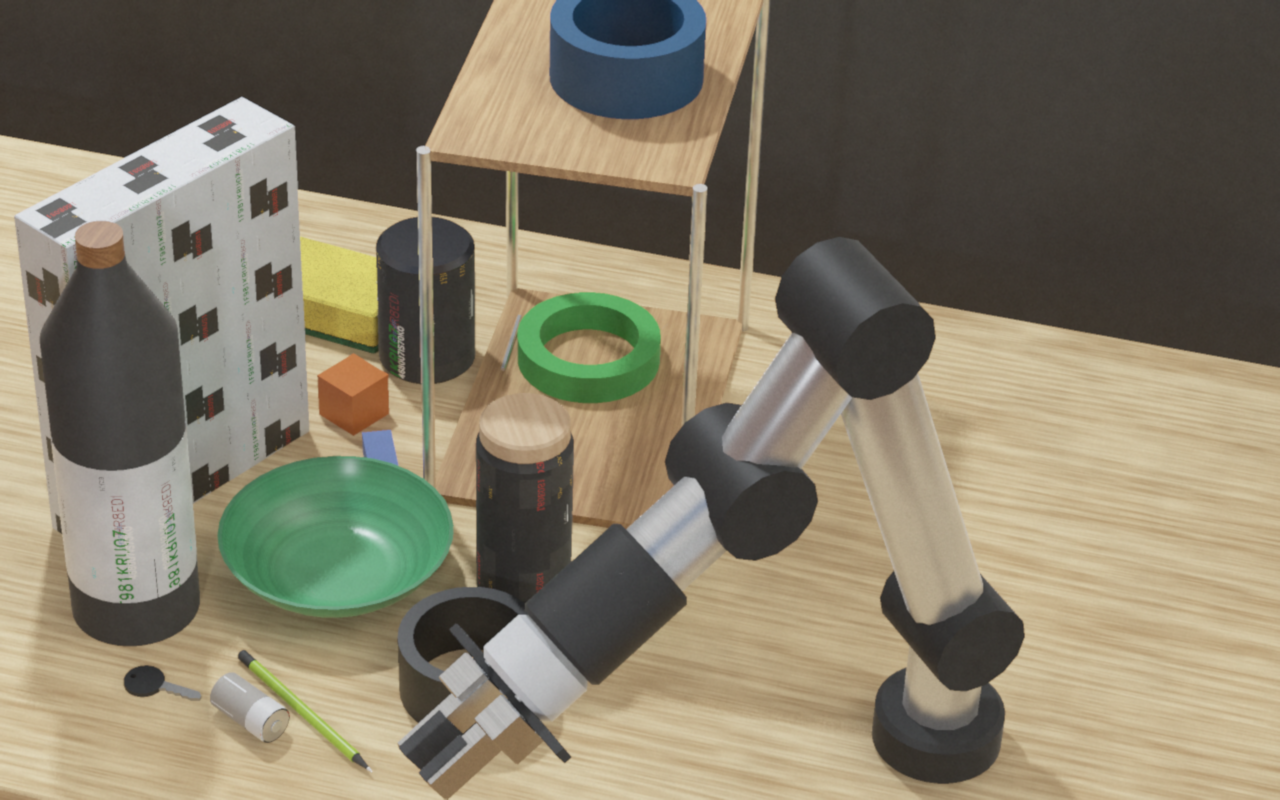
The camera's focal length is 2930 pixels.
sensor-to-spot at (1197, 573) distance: 2.1 m
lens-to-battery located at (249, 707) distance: 1.9 m
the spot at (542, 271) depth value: 2.3 m
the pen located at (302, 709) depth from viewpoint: 1.9 m
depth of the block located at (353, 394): 2.2 m
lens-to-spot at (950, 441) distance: 2.2 m
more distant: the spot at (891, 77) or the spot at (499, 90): The spot at (891, 77)
